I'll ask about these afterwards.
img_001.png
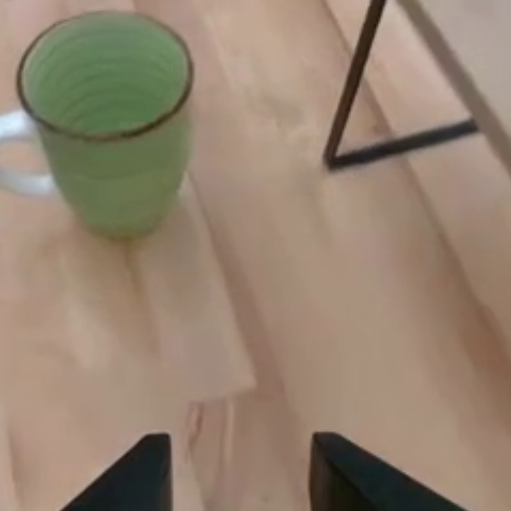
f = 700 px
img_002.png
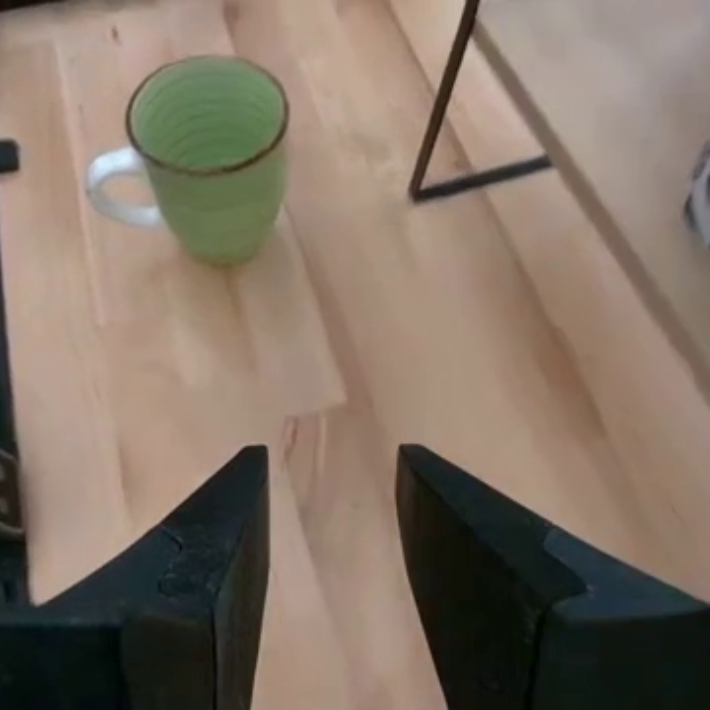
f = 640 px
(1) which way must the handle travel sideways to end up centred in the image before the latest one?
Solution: Right
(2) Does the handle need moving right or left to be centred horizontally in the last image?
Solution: Right
